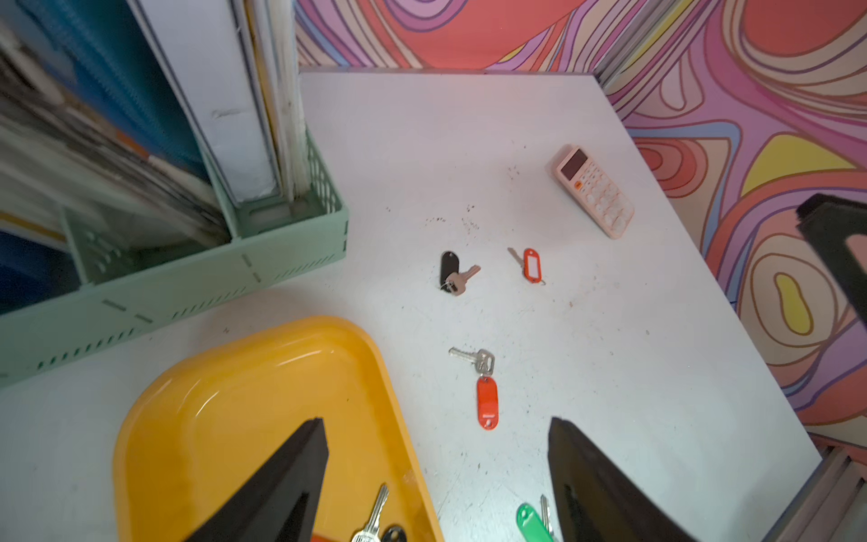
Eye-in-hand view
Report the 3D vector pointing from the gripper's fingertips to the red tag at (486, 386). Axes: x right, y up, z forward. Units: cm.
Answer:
5.4, -7.0, 22.9
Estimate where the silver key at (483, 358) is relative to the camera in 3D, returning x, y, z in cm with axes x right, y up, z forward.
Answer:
5.4, -9.5, 33.7
